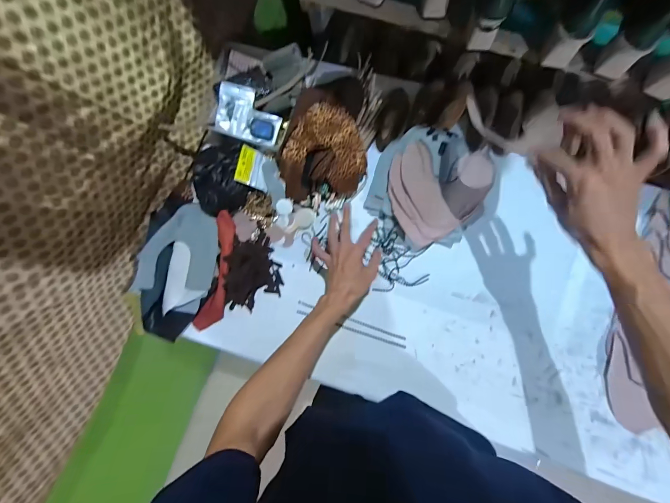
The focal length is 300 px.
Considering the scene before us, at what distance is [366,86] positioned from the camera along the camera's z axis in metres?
0.664

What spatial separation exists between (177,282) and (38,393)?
33.1 centimetres

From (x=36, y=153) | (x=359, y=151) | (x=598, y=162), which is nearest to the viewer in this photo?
(x=598, y=162)

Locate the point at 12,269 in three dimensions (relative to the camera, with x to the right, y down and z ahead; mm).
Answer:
(-481, 27, 450)

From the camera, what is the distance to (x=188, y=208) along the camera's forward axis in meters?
0.685

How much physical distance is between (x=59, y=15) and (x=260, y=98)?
328mm

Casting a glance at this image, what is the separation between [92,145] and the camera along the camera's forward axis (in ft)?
1.643

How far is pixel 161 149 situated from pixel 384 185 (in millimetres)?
490

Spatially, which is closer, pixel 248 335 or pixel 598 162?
pixel 598 162

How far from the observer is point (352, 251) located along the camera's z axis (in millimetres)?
544

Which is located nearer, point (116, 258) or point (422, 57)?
point (116, 258)

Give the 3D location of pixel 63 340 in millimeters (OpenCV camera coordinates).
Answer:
(-546, 178, 607)

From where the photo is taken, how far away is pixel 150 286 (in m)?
0.635

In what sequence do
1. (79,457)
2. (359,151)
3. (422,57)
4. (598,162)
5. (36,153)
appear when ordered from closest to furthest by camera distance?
1. (598,162)
2. (36,153)
3. (359,151)
4. (422,57)
5. (79,457)

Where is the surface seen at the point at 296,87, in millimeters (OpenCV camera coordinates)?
(-79, -338, 621)

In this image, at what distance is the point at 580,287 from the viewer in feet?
1.938

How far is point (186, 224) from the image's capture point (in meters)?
0.673

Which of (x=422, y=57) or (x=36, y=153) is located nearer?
(x=36, y=153)

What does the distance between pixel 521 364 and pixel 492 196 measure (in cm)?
34.6

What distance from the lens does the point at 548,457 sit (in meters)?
0.574

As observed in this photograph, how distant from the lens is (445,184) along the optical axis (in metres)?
0.608

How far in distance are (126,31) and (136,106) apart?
0.365 ft

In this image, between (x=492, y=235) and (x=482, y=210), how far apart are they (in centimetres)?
5.7
